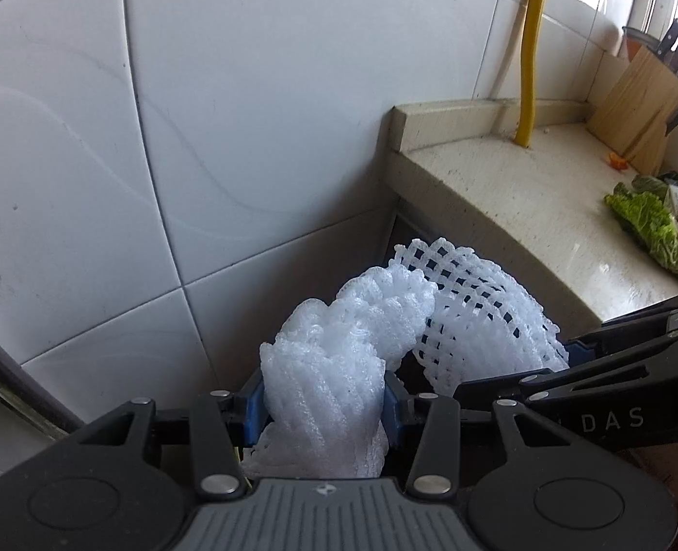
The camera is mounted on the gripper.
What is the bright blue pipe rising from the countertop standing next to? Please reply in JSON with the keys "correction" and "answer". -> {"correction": "The pipe is yellow, not bright blue.", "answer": "It stands next to the tiled wall at the back of the counter."}
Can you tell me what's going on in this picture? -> A dark gripper is around white foam netting beside a tiled wall, with a pale countertop holding some leafy greens and a wooden block off to the right.
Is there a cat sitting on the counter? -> No, there's no cat.
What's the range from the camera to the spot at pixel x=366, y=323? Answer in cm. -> 13.8 cm
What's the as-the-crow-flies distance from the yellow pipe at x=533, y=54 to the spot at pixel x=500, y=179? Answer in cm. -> 17.7 cm
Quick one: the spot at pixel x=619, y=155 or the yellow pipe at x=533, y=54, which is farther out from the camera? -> the spot at pixel x=619, y=155
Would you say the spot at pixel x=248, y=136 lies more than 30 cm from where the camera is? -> no
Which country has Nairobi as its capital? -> Nairobi is the capital of Kenya.
